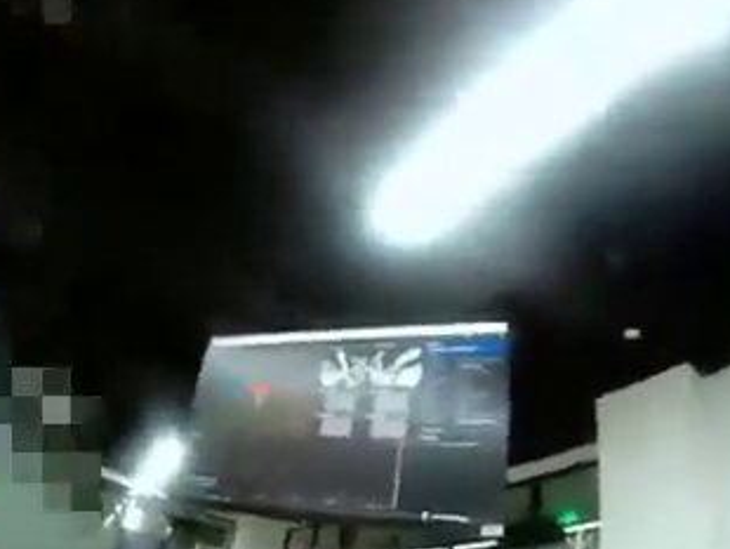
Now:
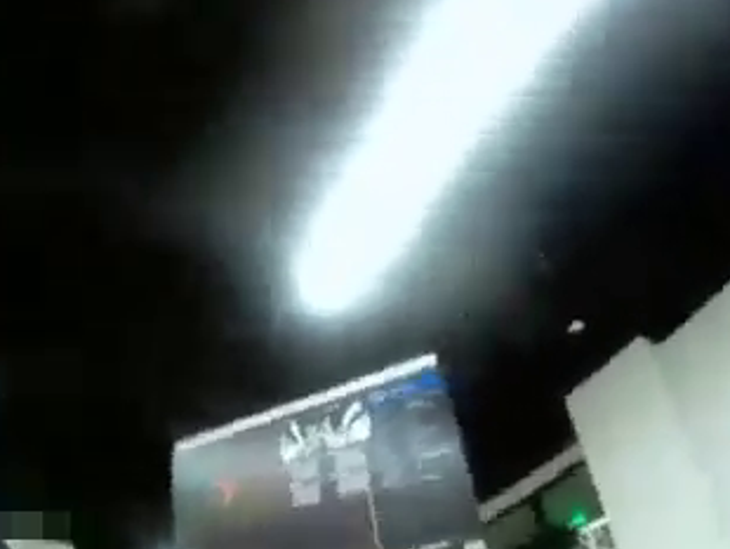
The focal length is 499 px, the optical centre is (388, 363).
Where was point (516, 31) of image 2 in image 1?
[664, 29]
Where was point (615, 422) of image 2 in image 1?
[637, 439]
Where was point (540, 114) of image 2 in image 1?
[660, 116]
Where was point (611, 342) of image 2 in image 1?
[655, 360]
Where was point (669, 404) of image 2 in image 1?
[695, 439]
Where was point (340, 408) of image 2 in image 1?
[395, 349]
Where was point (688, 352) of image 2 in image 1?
[728, 395]
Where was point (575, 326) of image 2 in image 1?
[631, 333]
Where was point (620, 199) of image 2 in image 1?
[712, 224]
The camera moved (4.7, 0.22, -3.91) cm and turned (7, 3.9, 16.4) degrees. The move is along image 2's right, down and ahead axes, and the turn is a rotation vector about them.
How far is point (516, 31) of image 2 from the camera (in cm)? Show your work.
In image 1: (664, 29)
Lens distortion: too large to triangulate
Estimated depth: about 129.2 cm
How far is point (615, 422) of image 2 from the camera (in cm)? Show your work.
In image 1: (637, 439)
Lens distortion: too large to triangulate
Estimated depth: about 283.2 cm
